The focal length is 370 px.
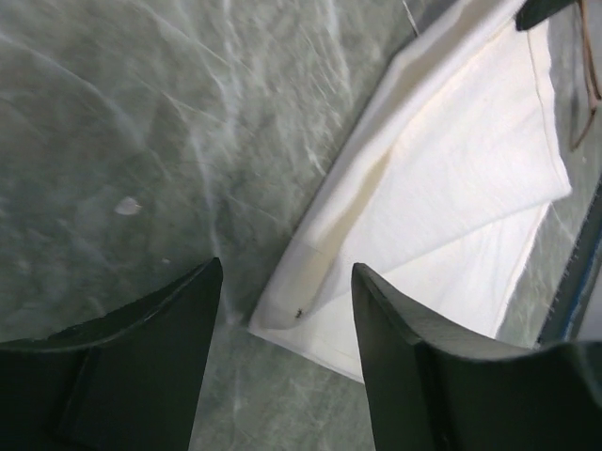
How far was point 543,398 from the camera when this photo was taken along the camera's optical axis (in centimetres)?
3.7

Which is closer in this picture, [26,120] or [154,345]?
[154,345]

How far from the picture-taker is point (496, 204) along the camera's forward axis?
11.34 inches

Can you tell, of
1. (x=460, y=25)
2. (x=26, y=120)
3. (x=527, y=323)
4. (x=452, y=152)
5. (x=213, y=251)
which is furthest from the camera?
(x=527, y=323)

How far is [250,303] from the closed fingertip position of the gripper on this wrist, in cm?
3.0

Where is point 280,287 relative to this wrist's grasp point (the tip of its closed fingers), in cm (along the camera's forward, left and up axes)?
(1.8, 0.3, -0.9)

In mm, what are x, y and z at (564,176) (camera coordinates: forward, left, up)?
(342, -249, 49)

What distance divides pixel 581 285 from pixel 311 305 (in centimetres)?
47.4

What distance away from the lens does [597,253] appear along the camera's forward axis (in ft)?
1.64

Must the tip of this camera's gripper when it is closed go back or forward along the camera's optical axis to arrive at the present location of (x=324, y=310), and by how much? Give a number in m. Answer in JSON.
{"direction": "forward", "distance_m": 0.047}

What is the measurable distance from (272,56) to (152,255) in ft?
0.32

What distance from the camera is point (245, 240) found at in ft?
0.53

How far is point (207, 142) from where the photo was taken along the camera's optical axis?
145 millimetres

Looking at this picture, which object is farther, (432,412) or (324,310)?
(324,310)

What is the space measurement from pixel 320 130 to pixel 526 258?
0.949ft

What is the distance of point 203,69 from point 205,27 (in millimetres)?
15

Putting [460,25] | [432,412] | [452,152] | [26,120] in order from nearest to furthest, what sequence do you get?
1. [432,412]
2. [26,120]
3. [460,25]
4. [452,152]

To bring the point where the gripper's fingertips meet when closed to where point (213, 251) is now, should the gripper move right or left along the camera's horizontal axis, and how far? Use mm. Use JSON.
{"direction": "left", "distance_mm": 30}

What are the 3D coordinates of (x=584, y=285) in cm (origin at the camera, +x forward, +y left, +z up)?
(48.0, -37.6, -7.6)

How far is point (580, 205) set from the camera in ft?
1.46

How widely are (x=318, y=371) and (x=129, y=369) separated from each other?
5.70 inches

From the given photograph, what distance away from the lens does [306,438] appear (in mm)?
201

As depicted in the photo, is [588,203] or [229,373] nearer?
[229,373]

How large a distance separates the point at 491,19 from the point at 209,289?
192 mm

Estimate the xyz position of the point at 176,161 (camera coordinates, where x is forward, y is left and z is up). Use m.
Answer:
(0.138, 0.046, 0.025)

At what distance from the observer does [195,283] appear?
117mm

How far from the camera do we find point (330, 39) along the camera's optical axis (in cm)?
17.6
